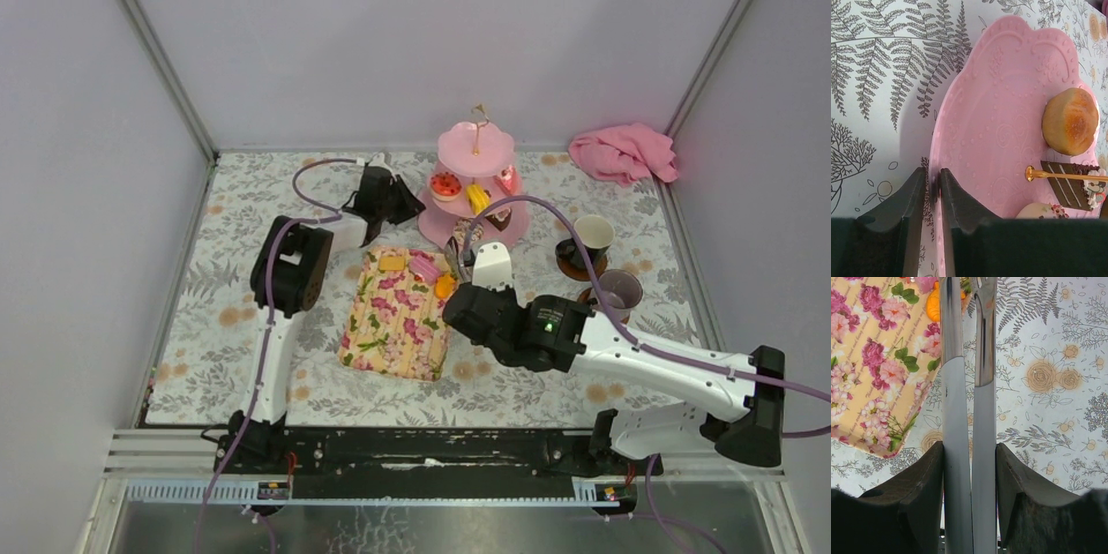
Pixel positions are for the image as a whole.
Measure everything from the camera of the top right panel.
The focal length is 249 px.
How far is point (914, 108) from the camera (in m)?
0.152
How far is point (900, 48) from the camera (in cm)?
14.7
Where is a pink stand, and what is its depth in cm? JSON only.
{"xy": [1002, 115], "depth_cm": 20.1}
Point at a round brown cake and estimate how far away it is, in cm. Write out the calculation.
Pixel: (1070, 120)
Edge pixels: (1060, 153), (1080, 88)
Size in pixels = √((1080 - 1060)² + (153 - 88)²) = 68 px
Actual size ≈ 6.3 cm
Depth = focal length × actual size / size in pixels = 249 × 6.3 / 68 = 23.1 cm
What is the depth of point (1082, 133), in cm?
22.1
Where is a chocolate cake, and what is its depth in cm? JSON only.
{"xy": [1069, 184], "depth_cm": 22.8}
